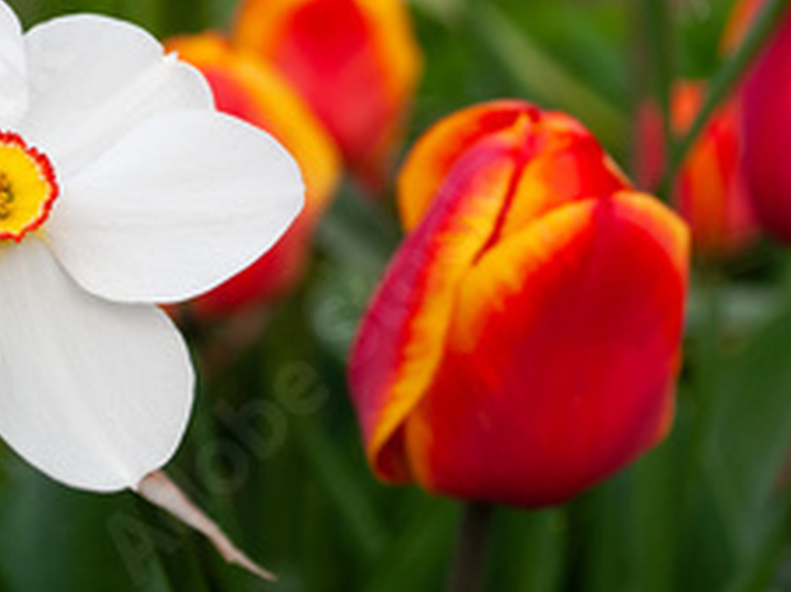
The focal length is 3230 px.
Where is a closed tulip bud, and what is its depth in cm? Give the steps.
Position in the image: (519, 313)
Endpoints: (491, 499), (551, 113)
Size in pixels = √((551 − 491)² + (499 − 113)²) = 391 px
Actual size ≈ 5.4 cm
Distance from the camera = focal length × actual size ÷ size in pixels = 3230 × 5.4 ÷ 391 = 44.6 cm
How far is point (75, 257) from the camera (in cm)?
36.7
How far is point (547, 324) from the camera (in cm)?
44.9
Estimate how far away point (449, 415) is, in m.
0.453
